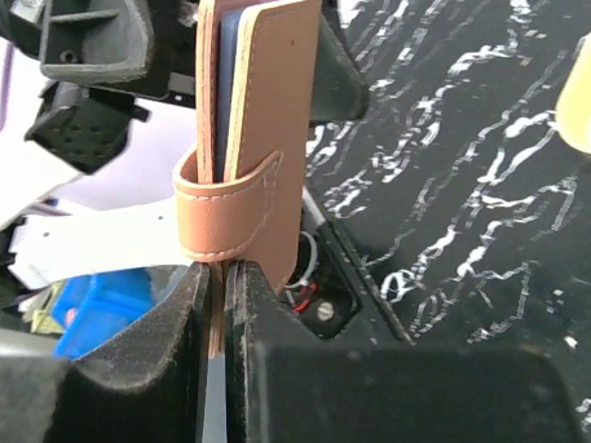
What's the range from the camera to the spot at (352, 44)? 66.9 centimeters
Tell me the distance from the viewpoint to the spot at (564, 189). 38.4 centimeters
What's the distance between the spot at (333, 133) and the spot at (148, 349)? 57.0 centimeters
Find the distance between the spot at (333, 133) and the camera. 63.1 centimeters
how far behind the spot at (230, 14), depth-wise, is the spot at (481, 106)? 35.2 centimeters
